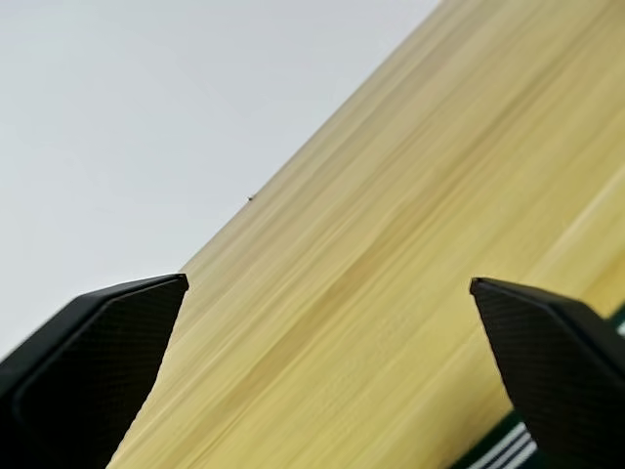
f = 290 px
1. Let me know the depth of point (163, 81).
Point (163, 81) sits about 44.9 cm away.
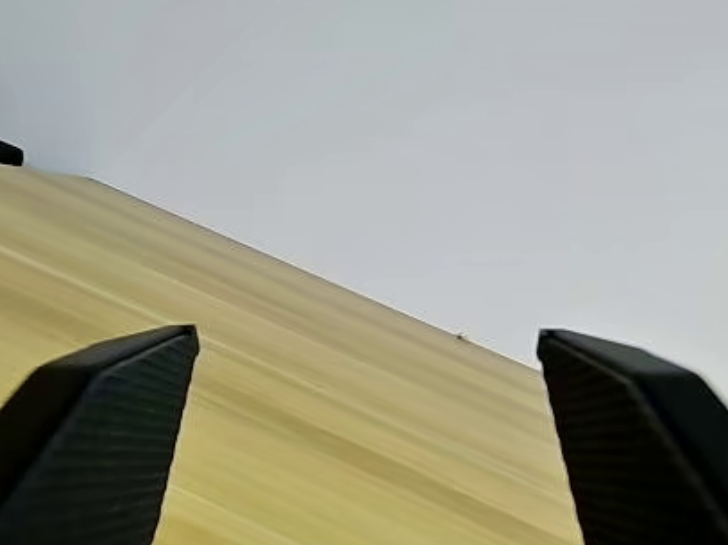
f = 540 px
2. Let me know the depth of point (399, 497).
Point (399, 497) sits about 31.2 cm away.
